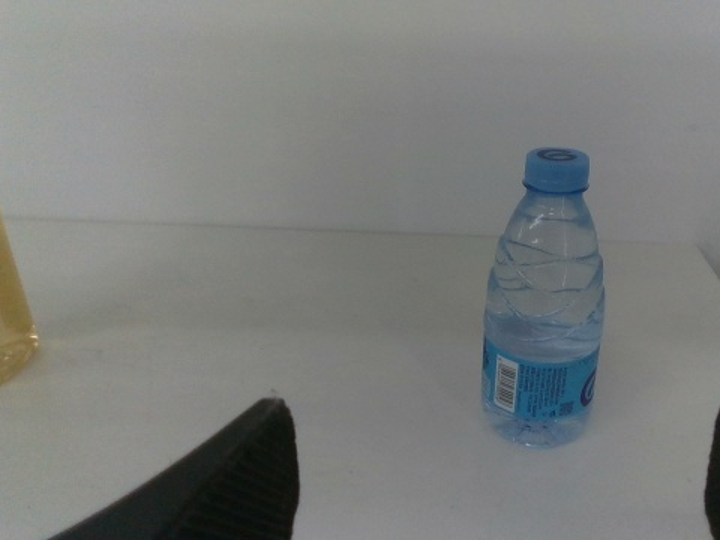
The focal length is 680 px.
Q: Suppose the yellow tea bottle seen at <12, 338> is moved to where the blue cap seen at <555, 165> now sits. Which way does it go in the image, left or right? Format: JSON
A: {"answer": "right"}
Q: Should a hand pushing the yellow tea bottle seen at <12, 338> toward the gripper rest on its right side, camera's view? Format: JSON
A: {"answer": "no"}
